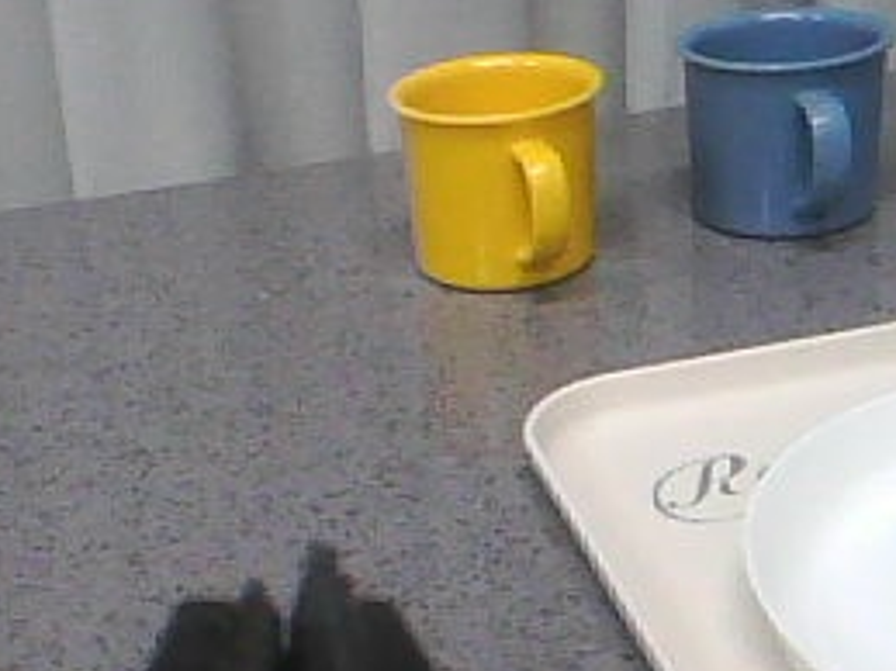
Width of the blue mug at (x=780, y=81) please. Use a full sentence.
Width-wise, the blue mug at (x=780, y=81) comes in at 6.7 cm.
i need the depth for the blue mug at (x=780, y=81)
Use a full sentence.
By my estimate, the blue mug at (x=780, y=81) is 60.6 cm from the camera.
